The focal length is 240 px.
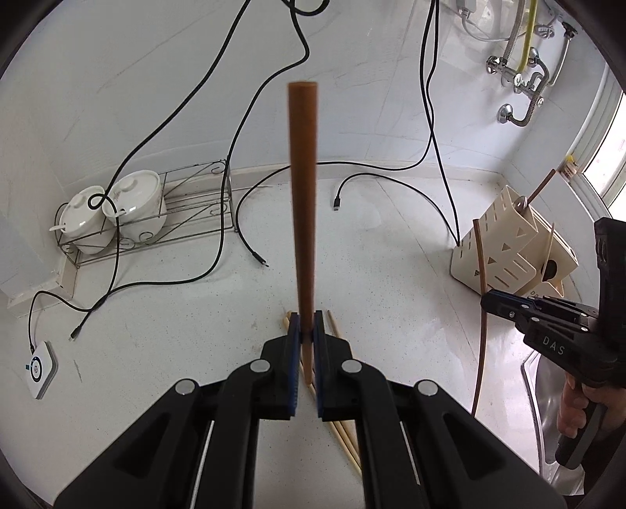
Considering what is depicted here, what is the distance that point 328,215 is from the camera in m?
0.398

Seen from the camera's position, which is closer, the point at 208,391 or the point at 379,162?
the point at 208,391

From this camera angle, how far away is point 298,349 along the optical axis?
95 millimetres

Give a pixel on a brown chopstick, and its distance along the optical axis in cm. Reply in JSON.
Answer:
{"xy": [303, 188], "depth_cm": 5.7}

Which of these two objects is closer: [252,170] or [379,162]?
[252,170]

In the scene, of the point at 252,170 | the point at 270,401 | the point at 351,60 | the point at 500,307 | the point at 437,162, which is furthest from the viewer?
the point at 437,162

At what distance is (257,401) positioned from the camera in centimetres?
6.6

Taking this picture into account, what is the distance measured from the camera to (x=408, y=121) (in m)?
0.381

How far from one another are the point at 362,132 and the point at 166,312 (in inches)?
16.97

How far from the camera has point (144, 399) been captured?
20.4 cm

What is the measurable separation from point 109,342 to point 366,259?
1.304ft

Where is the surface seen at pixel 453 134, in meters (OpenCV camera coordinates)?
(0.333, -0.297, 0.427)

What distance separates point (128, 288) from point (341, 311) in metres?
0.306

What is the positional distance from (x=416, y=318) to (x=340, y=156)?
12.39 inches

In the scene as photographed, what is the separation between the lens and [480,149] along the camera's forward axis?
487 millimetres

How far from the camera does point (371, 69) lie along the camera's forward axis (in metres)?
0.276

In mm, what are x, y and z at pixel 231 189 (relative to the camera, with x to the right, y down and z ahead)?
(-137, -128, 395)

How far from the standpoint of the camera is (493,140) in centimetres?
46.1
